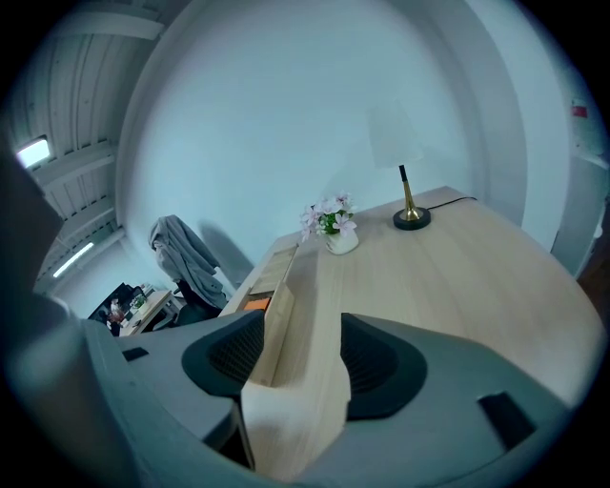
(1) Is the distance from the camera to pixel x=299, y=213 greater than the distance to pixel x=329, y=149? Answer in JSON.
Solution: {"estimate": true}
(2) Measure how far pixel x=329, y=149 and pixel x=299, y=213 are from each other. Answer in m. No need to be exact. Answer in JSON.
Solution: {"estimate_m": 0.37}
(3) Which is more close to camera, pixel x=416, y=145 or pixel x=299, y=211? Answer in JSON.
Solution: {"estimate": "pixel x=416, y=145"}
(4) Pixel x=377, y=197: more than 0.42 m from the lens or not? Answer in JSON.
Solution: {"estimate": true}
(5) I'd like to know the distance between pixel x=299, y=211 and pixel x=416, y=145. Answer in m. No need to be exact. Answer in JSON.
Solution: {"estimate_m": 0.62}
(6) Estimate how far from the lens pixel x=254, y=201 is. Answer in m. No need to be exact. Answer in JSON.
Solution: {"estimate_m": 0.85}
